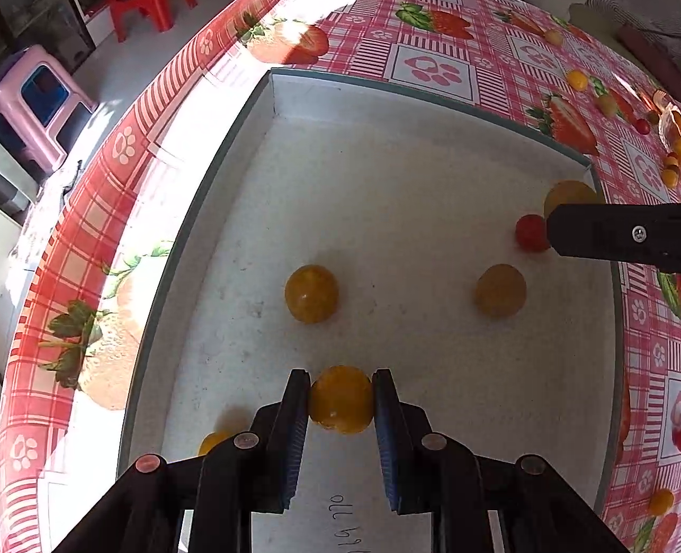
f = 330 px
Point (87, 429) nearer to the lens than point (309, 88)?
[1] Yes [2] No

[1] Yes

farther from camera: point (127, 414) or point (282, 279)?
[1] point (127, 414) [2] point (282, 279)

[2] point (282, 279)

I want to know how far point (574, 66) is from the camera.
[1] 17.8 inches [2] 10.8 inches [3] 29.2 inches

[2] 10.8 inches

